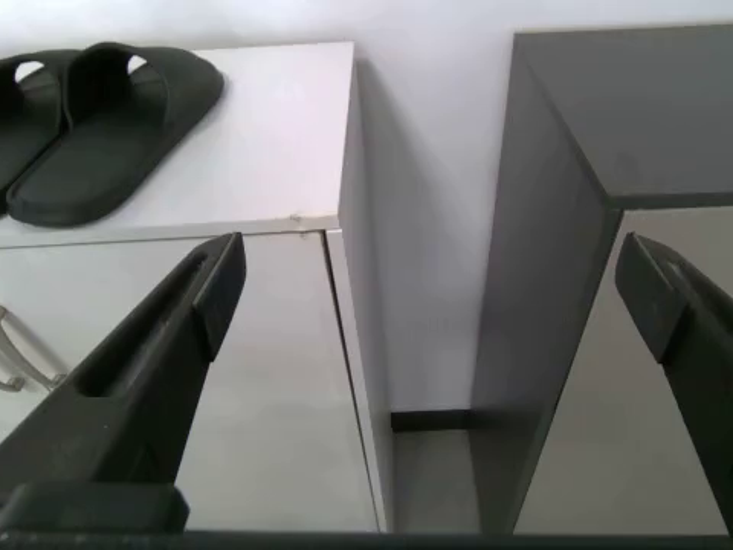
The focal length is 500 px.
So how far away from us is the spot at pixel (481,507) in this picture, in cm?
I'd say 91.7 cm.
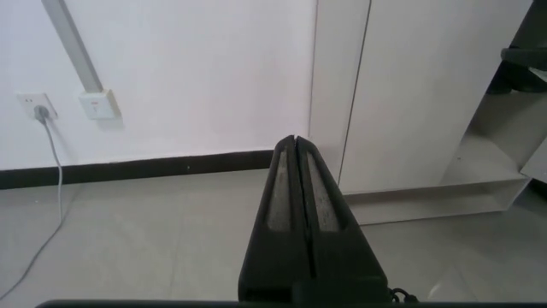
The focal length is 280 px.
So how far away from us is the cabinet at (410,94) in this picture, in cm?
I'd say 53.2 cm.
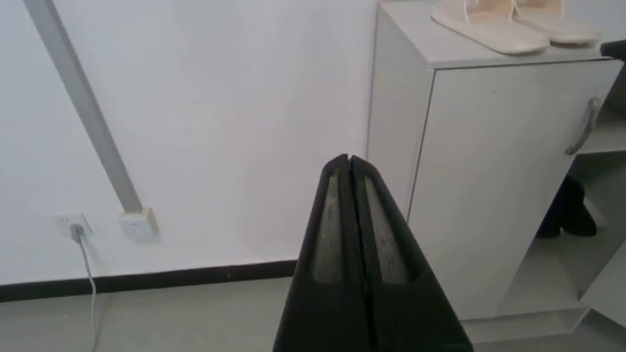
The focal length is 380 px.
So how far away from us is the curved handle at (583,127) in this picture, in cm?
I'd say 56.8 cm.
